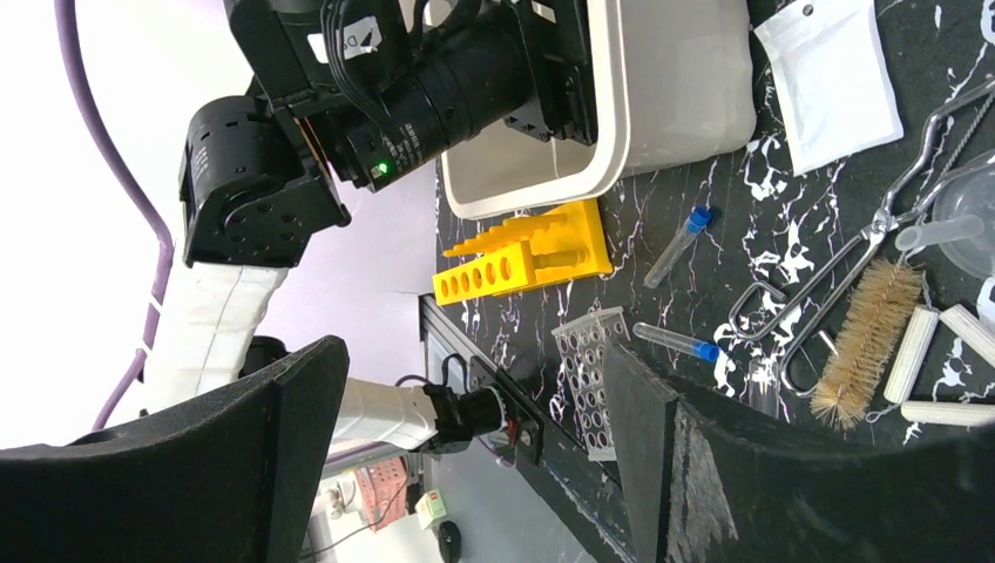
To grasp the brush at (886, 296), the jaws have to slide right.
The forward distance from the fingertips along the gripper's axis to the brush is 0.08 meters.
